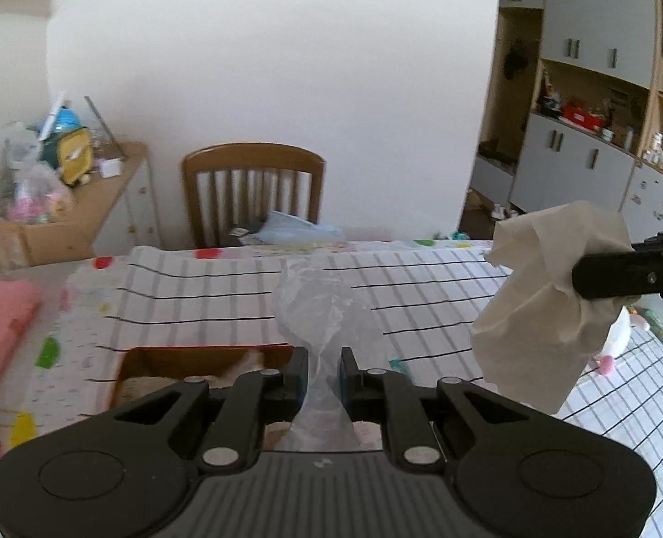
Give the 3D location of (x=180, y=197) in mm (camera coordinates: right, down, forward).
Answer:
(-526, -253, 1101)

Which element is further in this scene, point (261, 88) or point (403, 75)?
point (403, 75)

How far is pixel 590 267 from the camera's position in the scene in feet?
0.412

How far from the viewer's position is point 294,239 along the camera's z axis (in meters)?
0.969

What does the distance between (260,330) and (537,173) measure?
259.9 centimetres

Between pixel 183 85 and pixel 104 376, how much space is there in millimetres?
938

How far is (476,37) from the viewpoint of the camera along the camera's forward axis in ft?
3.399

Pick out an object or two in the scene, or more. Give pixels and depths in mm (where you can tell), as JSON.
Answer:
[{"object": "cardboard box", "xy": [142, 372], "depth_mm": 290}, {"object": "crumpled tissue", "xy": [550, 298], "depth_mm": 144}, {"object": "clear plastic bag", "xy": [321, 307]}]

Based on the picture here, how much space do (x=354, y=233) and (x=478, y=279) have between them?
2.878ft

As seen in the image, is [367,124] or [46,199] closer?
[46,199]

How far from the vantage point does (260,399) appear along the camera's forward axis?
0.084 metres

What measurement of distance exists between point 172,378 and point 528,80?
3234 millimetres

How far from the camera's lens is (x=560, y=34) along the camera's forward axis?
63.31 inches

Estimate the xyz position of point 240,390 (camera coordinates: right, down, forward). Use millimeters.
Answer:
(-25, 33, 88)

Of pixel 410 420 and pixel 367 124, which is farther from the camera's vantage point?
pixel 367 124

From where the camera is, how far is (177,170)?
3.437ft

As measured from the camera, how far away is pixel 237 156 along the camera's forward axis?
3.300 ft

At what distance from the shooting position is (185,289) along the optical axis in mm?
454
